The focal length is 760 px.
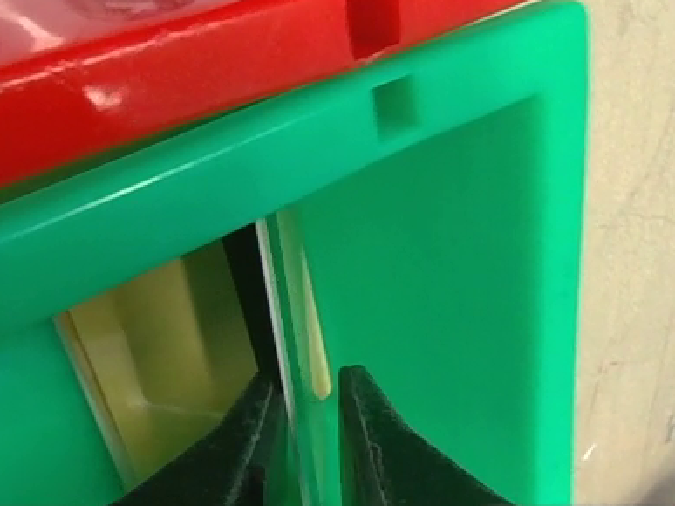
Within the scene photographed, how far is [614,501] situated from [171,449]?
0.816 ft

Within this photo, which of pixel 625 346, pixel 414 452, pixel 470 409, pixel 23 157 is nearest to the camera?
pixel 23 157

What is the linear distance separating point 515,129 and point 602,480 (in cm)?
26.8

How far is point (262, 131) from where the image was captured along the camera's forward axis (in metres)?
0.080

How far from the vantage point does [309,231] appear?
6.75 inches

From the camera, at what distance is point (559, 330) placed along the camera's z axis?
130 mm

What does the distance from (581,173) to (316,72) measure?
52 mm

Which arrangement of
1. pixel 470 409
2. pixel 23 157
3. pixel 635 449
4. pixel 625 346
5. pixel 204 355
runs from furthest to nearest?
pixel 635 449 → pixel 625 346 → pixel 204 355 → pixel 470 409 → pixel 23 157

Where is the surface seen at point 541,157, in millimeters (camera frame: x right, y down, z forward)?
(30, -14, 112)

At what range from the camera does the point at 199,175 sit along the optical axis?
0.076 meters

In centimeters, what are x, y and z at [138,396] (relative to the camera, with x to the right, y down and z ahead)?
(-4.5, 3.2, 16.7)

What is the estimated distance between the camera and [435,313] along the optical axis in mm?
147

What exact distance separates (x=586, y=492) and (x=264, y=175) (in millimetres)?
295

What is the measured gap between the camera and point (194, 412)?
0.177 m

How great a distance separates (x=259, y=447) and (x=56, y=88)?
52 millimetres

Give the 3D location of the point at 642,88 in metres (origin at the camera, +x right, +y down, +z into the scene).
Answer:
(0.101, -0.054, 0.257)

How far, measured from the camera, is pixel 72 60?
68 mm

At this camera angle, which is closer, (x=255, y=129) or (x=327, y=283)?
(x=255, y=129)

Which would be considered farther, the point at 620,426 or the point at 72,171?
the point at 620,426

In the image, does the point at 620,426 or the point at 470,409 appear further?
the point at 620,426

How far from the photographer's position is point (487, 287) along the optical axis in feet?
0.438

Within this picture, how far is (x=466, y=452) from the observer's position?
6.19 inches

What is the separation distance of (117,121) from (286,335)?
0.325ft
